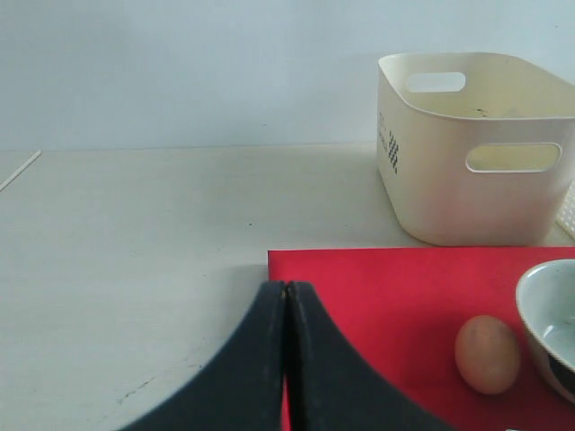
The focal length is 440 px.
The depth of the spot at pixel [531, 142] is 39.0 cm.
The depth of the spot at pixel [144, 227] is 51.2 cm.
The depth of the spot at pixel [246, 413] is 6.1 cm.
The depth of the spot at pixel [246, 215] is 52.7 cm.
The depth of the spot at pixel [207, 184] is 60.3 cm.
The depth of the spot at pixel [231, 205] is 55.2 cm.
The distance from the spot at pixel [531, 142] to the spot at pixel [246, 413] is 40.2 cm.
